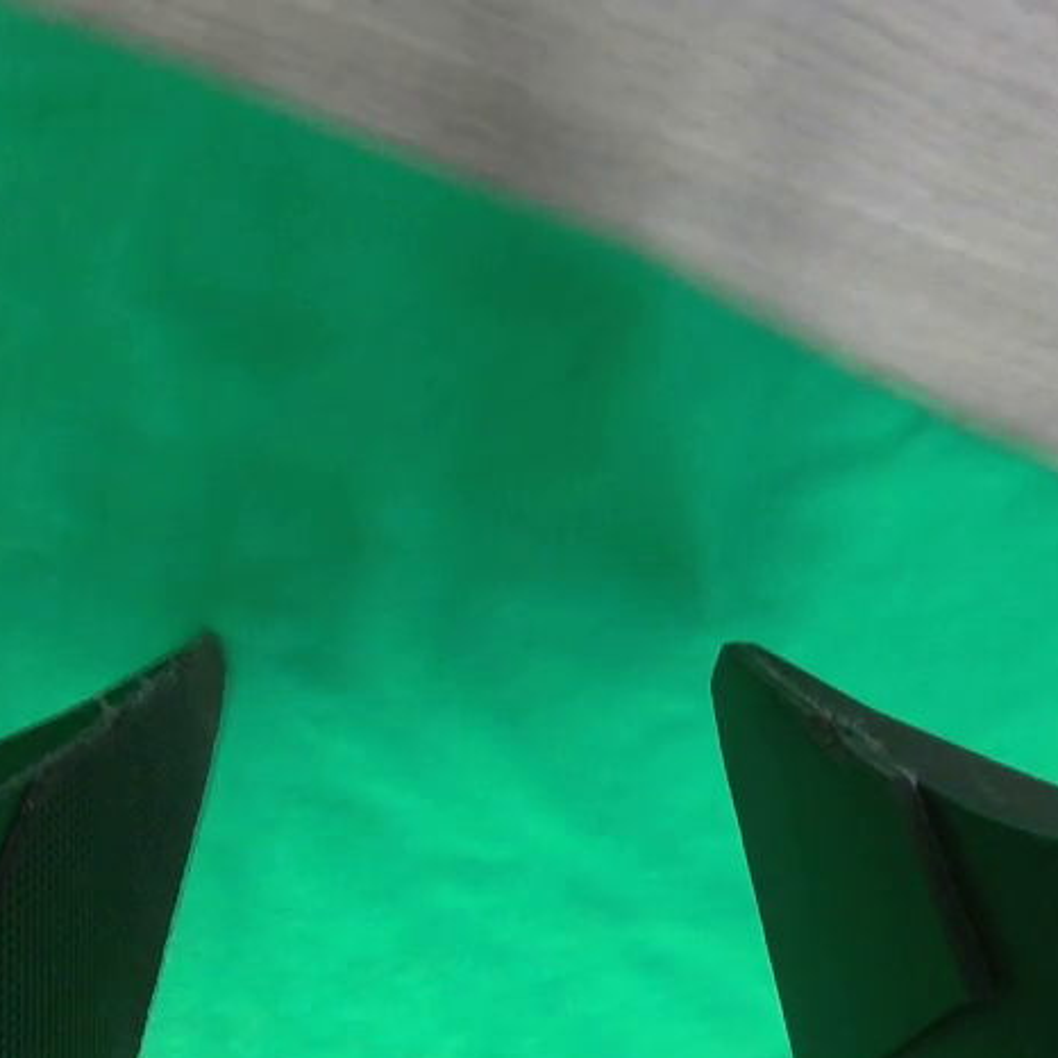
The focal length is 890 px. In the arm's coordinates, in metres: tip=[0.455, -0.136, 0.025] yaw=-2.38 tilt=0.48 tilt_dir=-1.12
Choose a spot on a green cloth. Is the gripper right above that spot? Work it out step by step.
Green cloth: at (141, 362)
Where the gripper would land: (467, 633)
Offset right in the picture ≈ -0.048 m
Offset up in the picture ≈ 0.050 m
Picture right, in the arm's axes = (cos(yaw), sin(yaw)) = (cos(-2.38), sin(-2.38)) = (-0.724, -0.690)
Picture up, in the arm's axes = (-sin(yaw), cos(yaw)) = (0.690, -0.724)
Move = offset right · picture right + offset up · picture up = -0.048 · (-0.724, -0.690) + 0.050 · (0.690, -0.724) = (0.069, -0.003) m
Target = tip + move = (0.455, -0.136) + (0.069, -0.003) = (0.524, -0.139) m
Distance to move = √(0.069² + (-0.003)²) = 0.069 m
Lined up (within 0.02 m)? 0.069 ≥ 0.02, so no
